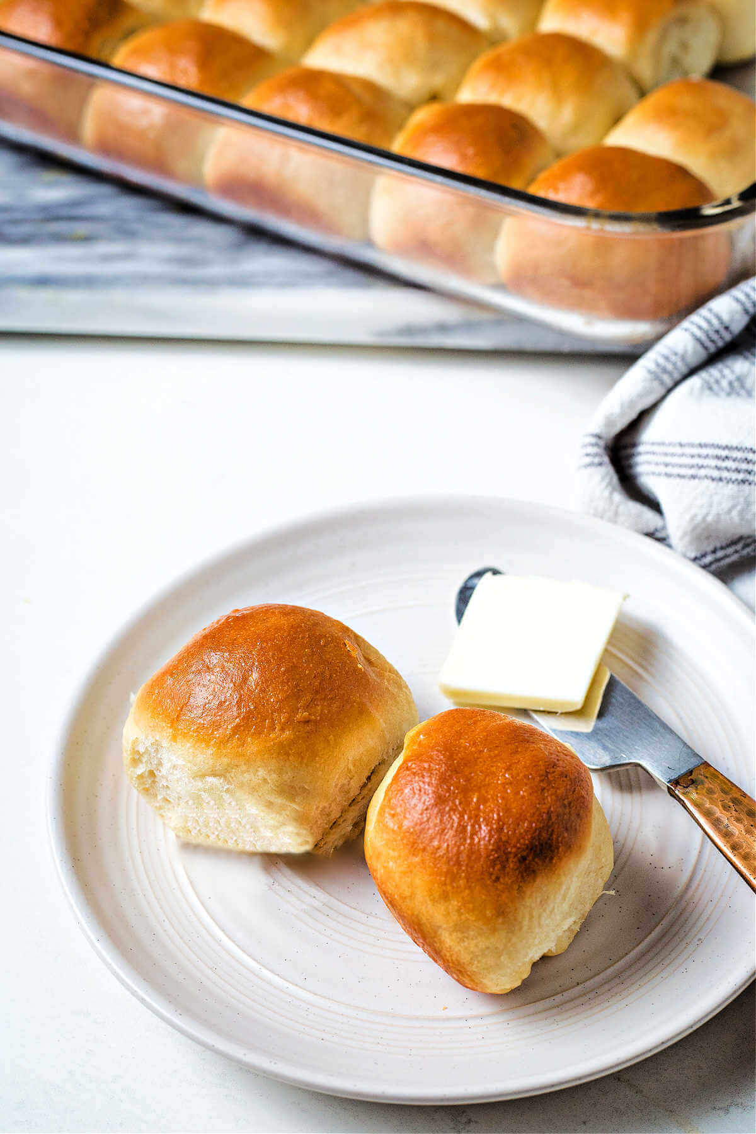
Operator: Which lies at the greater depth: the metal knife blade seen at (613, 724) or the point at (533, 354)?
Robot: point at (533, 354)
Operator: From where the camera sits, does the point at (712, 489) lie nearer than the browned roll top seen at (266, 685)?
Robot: No.
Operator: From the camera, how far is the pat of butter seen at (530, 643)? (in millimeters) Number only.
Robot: 393
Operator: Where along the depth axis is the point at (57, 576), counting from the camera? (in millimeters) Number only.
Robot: 462
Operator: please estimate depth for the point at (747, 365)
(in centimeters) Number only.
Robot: 44.1
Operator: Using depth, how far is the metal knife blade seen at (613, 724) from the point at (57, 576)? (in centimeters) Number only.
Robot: 17.6
